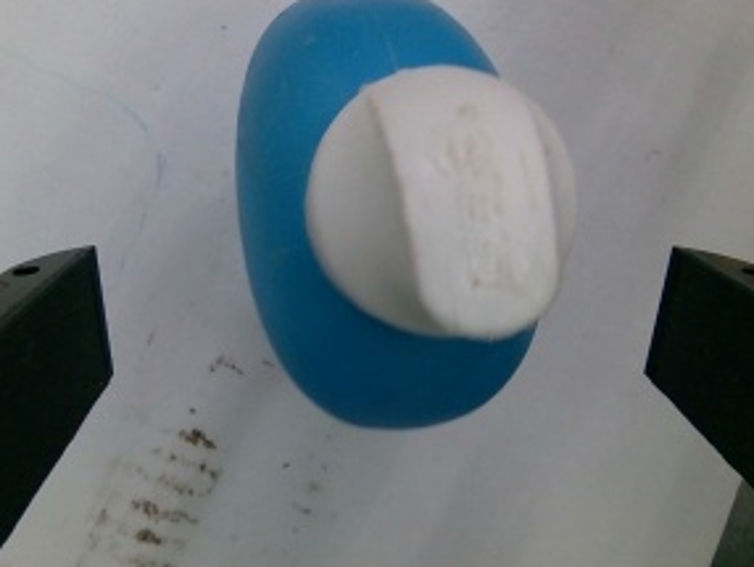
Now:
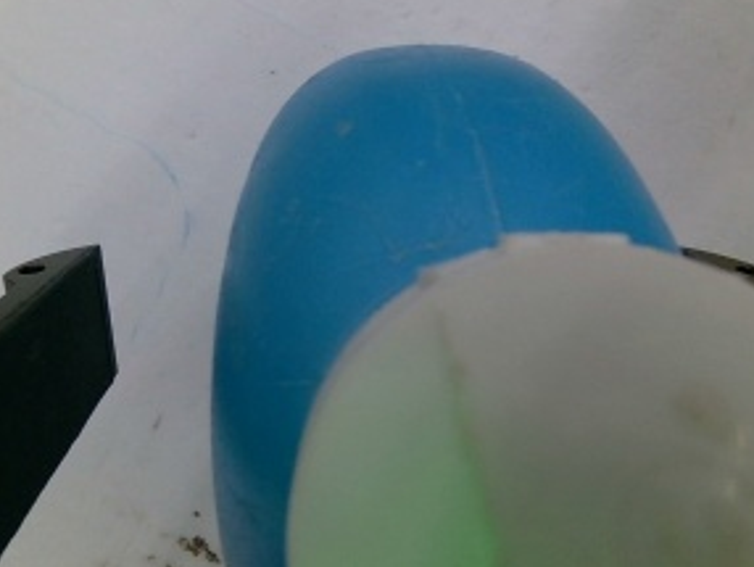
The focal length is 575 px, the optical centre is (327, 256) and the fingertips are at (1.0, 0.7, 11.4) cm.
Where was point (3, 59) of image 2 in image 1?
out of view
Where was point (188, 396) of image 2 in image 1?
[175, 313]
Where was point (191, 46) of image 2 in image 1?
[148, 6]
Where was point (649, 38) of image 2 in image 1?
out of view
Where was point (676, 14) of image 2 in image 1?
out of view
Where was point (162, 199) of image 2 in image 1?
[134, 144]
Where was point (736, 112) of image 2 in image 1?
[615, 42]
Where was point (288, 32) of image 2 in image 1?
out of view
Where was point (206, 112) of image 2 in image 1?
[168, 65]
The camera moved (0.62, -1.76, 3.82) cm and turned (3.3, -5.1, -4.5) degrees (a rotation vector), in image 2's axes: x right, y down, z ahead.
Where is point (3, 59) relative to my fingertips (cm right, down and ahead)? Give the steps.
Same point in image 1: out of view, so can't triangulate
Depth ~ 23.2 cm
Right of the camera = (x - centre x) * depth / focal length = (3 - 327) * 23.2 / 575 = -13.1 cm
Down from the camera = (y - centre y) * depth / focal length = (59 - 256) * 23.2 / 575 = -7.9 cm
Offset = (right, down, depth) - fingertips = (-13.1, -7.9, 23.2) - (1.0, 0.7, 11.4) = (-14.1, -8.6, 11.8) cm
Between the fingers? no
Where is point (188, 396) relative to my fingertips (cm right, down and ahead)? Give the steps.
Same point in image 1: (175, 313)
Lens distortion: small
Without the rotation = (175, 313) rotated by (-3.3, 5.1, 4.5) degrees = (223, 335)
Parallax in y = 335 - 396 = -61 px
Pixels from centre = 335 - 256 = 79 px
Depth = (focal length * move down - pixels from centre * move ahead) / parallax = (575 * (-1.76) - 79 * 3.82) / (-61) = (-1012 - 301.78) / (-61) = -1313.78 / (-61) = 21.5 cm
Right of the camera = (x - centre x) * depth / focal length = (188 - 327) * 21.5 / 575 = -5.2 cm
Down from the camera = (y - centre y) * depth / focal length = (396 - 256) * 21.5 / 575 = 5.2 cm
Offset = (right, down, depth) - fingertips = (-5.2, 5.2, 21.5) - (1.0, 0.7, 11.4) = (-6.2, 4.5, 10.1) cm
Between the fingers? no
